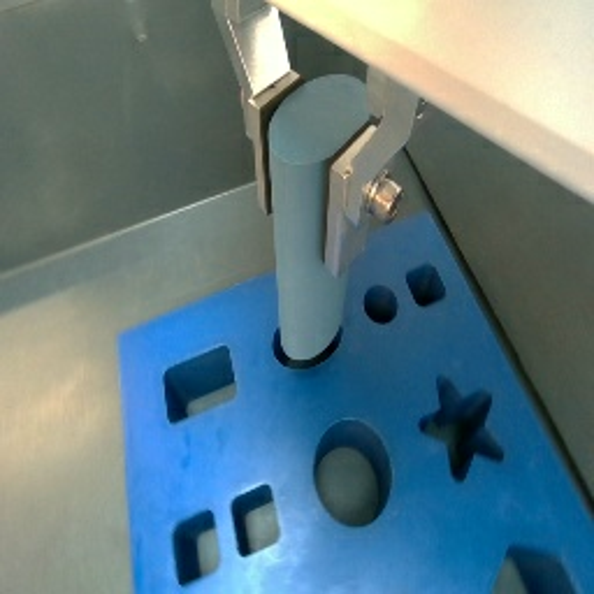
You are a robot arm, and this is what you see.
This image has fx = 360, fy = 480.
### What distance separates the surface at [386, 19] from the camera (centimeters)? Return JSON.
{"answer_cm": 7.4}

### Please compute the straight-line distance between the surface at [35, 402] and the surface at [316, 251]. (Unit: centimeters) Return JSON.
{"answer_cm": 26.2}

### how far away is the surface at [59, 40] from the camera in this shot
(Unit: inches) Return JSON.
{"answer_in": 10.1}

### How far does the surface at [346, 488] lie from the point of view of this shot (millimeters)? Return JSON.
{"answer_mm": 243}

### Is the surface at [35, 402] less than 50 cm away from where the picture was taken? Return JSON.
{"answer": true}

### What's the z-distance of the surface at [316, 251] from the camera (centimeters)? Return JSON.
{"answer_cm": 14.1}

